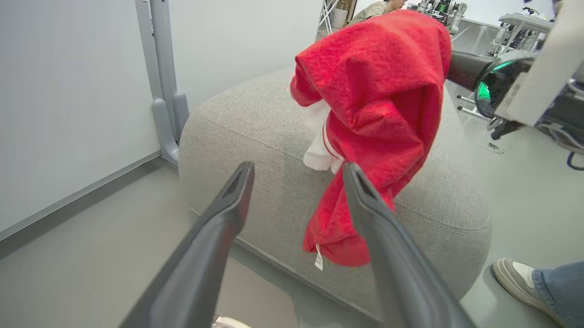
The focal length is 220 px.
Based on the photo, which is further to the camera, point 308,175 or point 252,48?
point 252,48

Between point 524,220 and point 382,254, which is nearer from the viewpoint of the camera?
point 382,254

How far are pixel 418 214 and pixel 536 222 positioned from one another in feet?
3.680

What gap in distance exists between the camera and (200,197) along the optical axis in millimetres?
433

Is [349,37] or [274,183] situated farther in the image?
[274,183]

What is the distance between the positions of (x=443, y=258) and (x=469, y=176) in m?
0.135

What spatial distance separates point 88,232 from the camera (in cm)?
50.0

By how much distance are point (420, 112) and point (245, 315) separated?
481 millimetres

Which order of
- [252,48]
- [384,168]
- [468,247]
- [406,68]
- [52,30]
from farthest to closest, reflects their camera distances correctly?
[252,48] > [52,30] > [468,247] > [384,168] > [406,68]

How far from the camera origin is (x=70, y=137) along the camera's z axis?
445 millimetres

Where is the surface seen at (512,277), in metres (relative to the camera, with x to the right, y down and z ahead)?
(0.618, 0.338, 0.583)

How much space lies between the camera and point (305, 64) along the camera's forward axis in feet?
0.600

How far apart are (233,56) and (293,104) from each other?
1.634 ft

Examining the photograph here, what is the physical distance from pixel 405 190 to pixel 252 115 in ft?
0.874

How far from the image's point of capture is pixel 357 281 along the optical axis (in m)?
0.339

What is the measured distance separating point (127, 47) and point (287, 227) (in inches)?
20.55

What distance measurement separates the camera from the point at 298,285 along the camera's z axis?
49.8 cm

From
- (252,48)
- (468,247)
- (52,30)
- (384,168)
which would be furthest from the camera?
(252,48)

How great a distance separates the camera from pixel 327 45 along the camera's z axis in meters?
0.180

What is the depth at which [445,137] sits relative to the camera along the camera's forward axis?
40.9cm

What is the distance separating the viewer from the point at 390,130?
0.173 meters

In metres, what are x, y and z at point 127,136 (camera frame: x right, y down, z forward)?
(-0.425, -0.052, 0.557)

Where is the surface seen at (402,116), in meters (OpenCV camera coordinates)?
(0.089, -0.033, 0.178)
